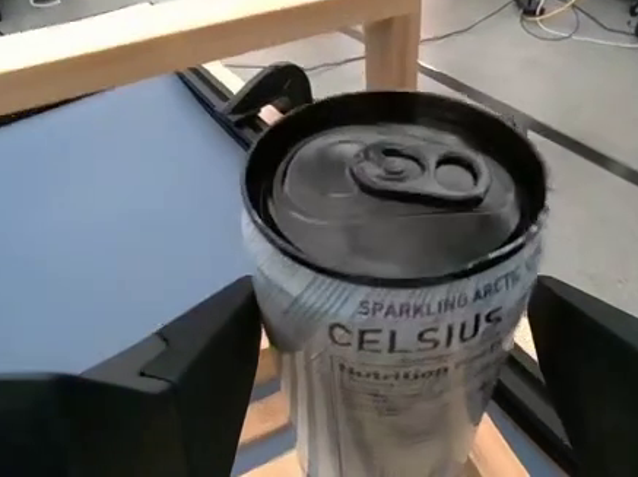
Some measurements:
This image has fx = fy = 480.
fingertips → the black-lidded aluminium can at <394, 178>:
3.1 cm.
